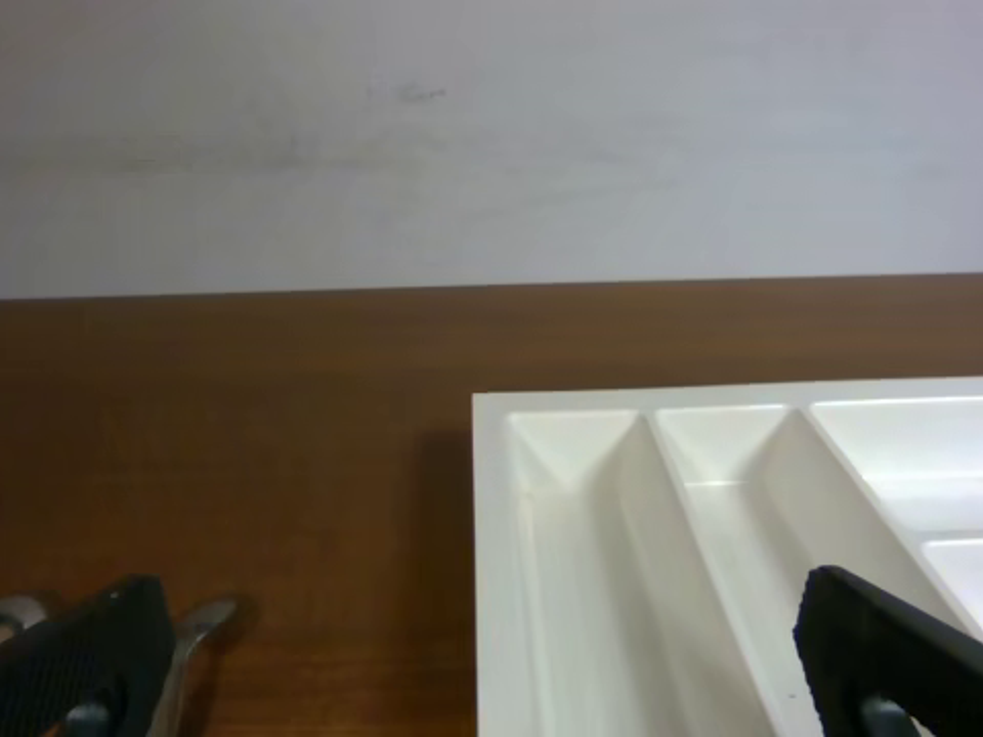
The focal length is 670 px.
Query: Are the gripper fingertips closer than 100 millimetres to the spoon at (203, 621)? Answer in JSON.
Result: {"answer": false}
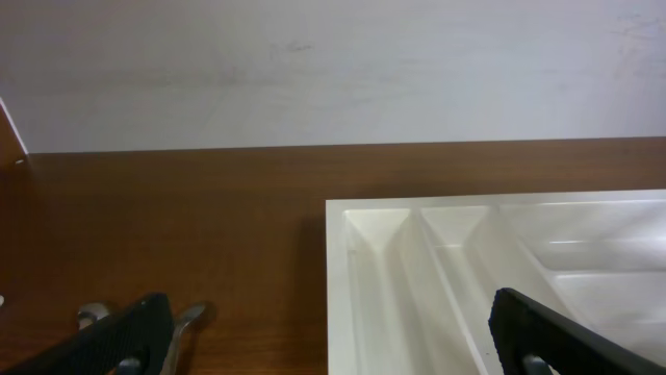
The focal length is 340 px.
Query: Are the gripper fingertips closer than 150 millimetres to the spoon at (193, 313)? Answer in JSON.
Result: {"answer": false}
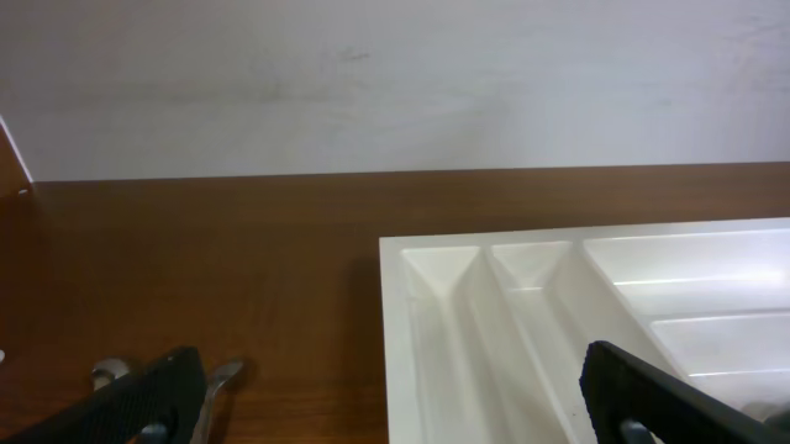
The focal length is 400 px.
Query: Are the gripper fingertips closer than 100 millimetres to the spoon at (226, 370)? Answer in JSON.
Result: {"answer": false}
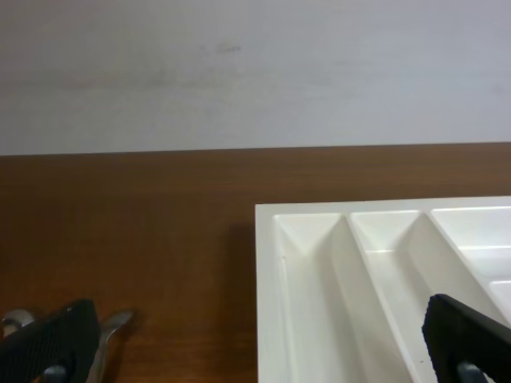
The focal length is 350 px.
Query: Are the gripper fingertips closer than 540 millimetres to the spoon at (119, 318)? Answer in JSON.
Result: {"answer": true}
